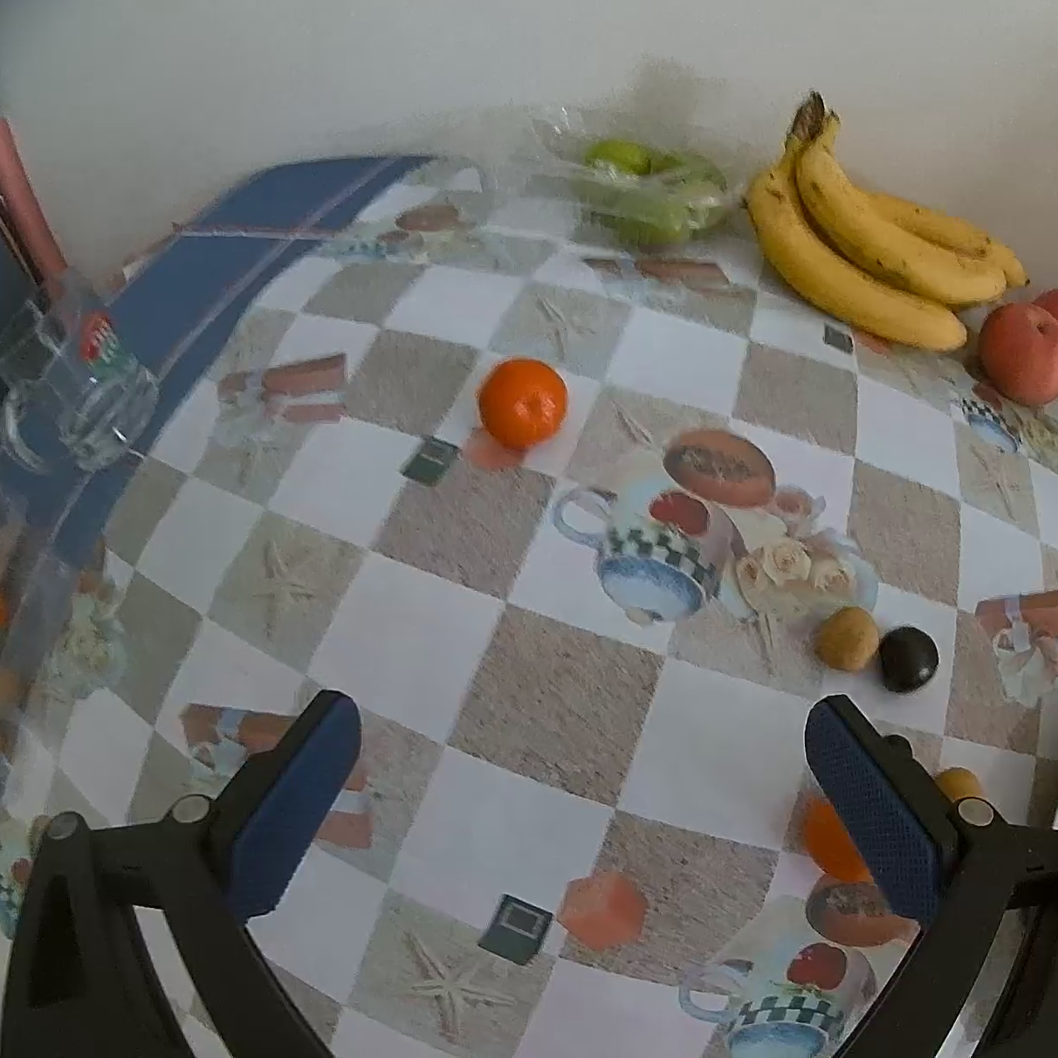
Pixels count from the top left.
Input: Someone directly behind the camera, looking where it looks, wants to face the brown fruit at (848, 638). Should they turn left or right?
Output: Right
Input: If a caption for this image read 'the orange at (523, 401) is on the right, the dark fruit at (906, 649) is on the left', would the caption contain an error?
Output: Yes
Input: To slide the brown fruit at (848, 638) toward the orange at (523, 401), which way do I push it, right or left, from the camera's view?
Output: Left
Input: As a diptych made by cutting this image in two, which panel shows the dark fruit at (906, 649), right or left?
Output: Right
Input: If the picture were flipped upside down, would the dark fruit at (906, 649) be above the orange at (523, 401)?
Output: Yes
